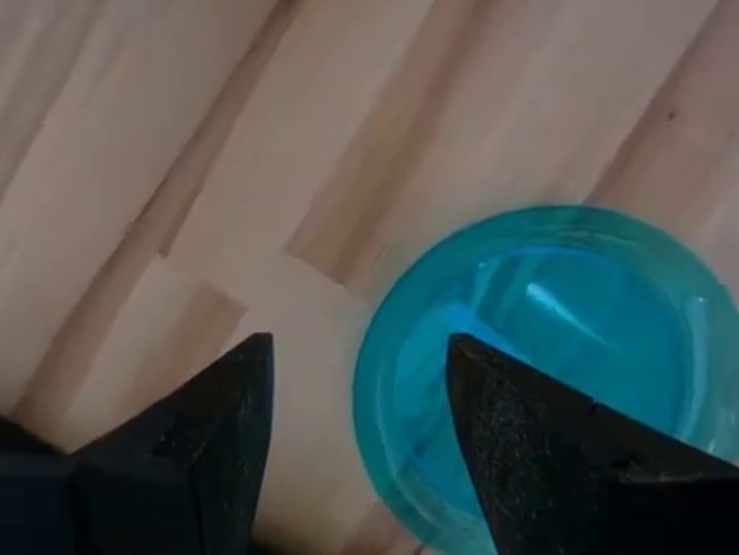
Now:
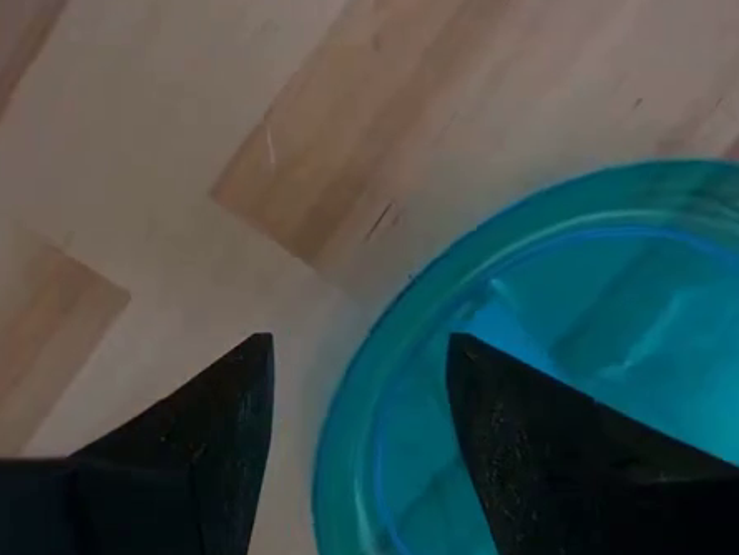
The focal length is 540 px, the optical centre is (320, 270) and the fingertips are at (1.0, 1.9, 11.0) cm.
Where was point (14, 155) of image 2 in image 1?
[190, 239]
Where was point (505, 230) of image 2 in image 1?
[454, 252]
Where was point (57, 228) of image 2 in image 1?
[211, 274]
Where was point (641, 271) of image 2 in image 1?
[547, 275]
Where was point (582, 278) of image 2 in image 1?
[508, 280]
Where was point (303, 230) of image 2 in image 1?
[337, 264]
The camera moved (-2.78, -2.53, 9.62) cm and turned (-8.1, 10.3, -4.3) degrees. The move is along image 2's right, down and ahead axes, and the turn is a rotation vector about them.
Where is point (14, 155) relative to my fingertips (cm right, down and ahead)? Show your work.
Match in image 1: (190, 239)
Lens distortion: small
Corrected for the turn = (190, 239) rotated by (8.1, -10.3, 4.3) degrees = (83, 142)
Parallax in x = 83 − 14 = 69 px
Pixels from centre = 83 − 320 = -237 px
Depth = (focal length × move right − pixels from centre × move ahead) ÷ parallax = (540 × (-2.78) − (-237) × 9.62) ÷ 69 = (-1501.2 − (-2279.94)) ÷ 69 = 778.74 ÷ 69 = 11.3 cm
Right of the camera = (x − centre x) × depth ÷ focal length = (14 − 320) × 11.3 ÷ 540 = -6.4 cm
Down from the camera = (y − centre y) × depth ÷ focal length = (155 − 270) × 11.3 ÷ 540 = -2.4 cm
From the fingertips = (right, down, depth) − fingertips = (-6.4, -2.4, 11.3) − (1.0, 1.9, 11.0) = (-7.4, -4.3, 0.3) cm
Between the fingers? no
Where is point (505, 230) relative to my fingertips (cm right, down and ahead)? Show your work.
Match in image 1: (454, 252)
Lens distortion: small
Corrected for the turn = (454, 252) rotated by (8.1, -10.3, 4.3) degrees = (359, 183)
Parallax in x = 359 − 505 = -146 px
Pixels from centre = 359 − 320 = 39 px
Depth = (focal length × move right − pixels from centre × move ahead) ÷ parallax = (540 × (-2.78) − 39 × 9.62) ÷ (-146) = (-1501.2 − 375.18) ÷ (-146) = -1876.38 ÷ (-146) = 12.9 cm
Right of the camera = (x − centre x) × depth ÷ focal length = (505 − 320) × 12.9 ÷ 540 = 4.4 cm
Down from the camera = (y − centre y) × depth ÷ focal length = (230 − 270) × 12.9 ÷ 540 = -1.0 cm
From the fingertips = (right, down, depth) − fingertips = (4.4, -1.0, 12.9) − (1.0, 1.9, 11.0) = (3.4, -2.9, 1.9) cm
Between the fingers? no
